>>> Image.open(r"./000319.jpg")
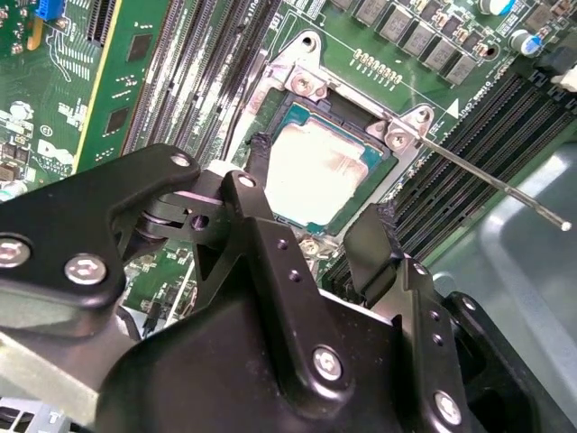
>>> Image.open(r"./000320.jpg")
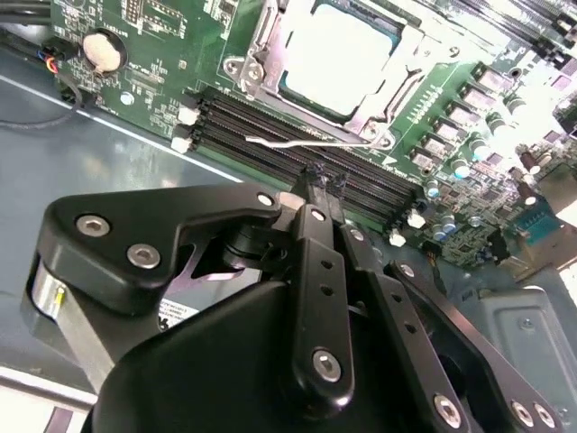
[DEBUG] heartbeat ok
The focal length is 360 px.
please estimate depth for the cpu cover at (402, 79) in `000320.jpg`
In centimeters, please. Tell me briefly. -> 17.3 cm.
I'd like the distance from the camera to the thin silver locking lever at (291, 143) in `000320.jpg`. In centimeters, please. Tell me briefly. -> Somewhere near 21.2 cm.
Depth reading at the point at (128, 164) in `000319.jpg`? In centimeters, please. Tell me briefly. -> Its depth is about 9.1 cm.
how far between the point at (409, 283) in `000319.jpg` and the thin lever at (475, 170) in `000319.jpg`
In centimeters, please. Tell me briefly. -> I'd say 4.5 cm.
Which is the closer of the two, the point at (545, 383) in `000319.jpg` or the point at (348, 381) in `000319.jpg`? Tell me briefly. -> The point at (348, 381) in `000319.jpg` is the nearer one.
